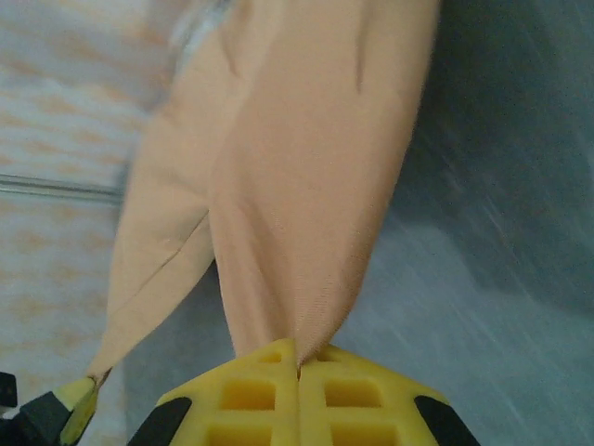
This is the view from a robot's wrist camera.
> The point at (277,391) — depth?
67 millimeters
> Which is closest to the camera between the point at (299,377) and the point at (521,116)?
The point at (299,377)
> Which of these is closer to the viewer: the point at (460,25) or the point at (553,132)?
The point at (553,132)
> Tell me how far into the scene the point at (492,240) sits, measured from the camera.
234 millimeters
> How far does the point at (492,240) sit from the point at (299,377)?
206 millimeters
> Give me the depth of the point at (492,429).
227 millimeters
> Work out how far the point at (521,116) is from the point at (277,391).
234 millimeters
